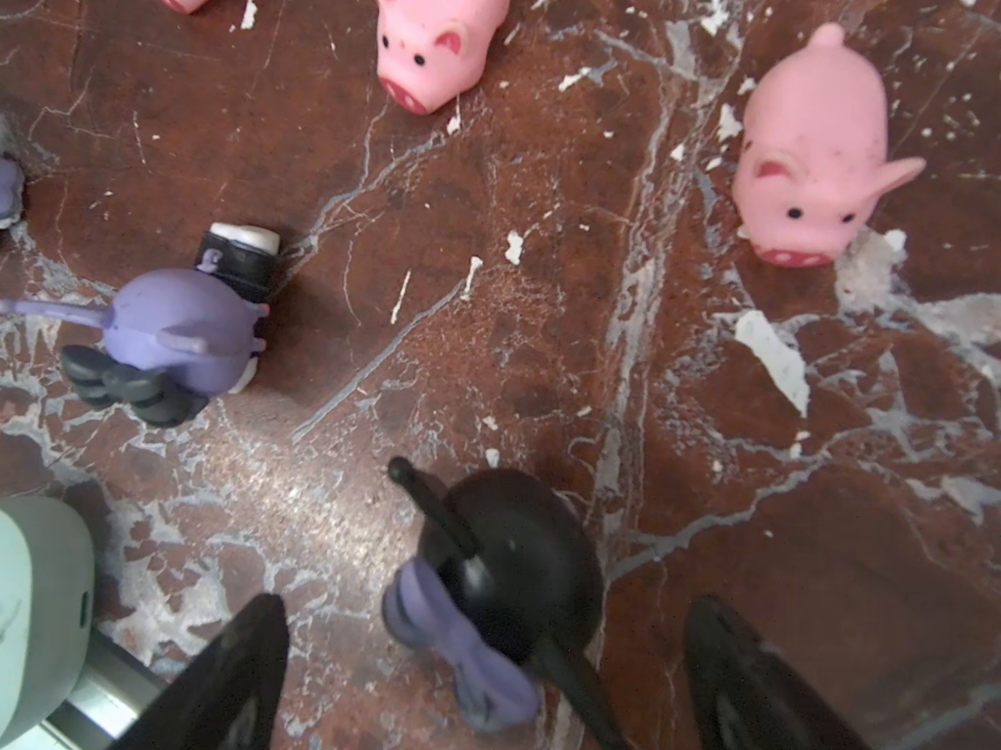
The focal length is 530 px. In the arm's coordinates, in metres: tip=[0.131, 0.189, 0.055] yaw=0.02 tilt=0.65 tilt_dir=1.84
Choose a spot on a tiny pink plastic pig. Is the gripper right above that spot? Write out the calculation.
Tiny pink plastic pig: pixel (813, 179)
Going straight down, the gripper lands at: (472, 620)
Error right in the picture ≈ 0.073 m
Error up in the picture ≈ 0.082 m
Picture right, in the arm's axes = (cos(yaw), sin(yaw)) = (cos(0.02), sin(0.02)) = (1.000, 0.020)
Picture up, in the arm's axes = (-sin(yaw), cos(yaw)) = (-0.020, 1.000)
Move = error right × picture right + error up × picture up = 0.073 × (1.000, 0.020) + 0.082 × (-0.020, 1.000) = (0.071, 0.083) m
New position = tip + move = (0.131, 0.189) + (0.071, 0.083) = (0.202, 0.272) m
Distance to move = √(0.071² + 0.083²) = 0.109 m
Lined up (within 0.02 m)? 0.109 ≥ 0.02, so no
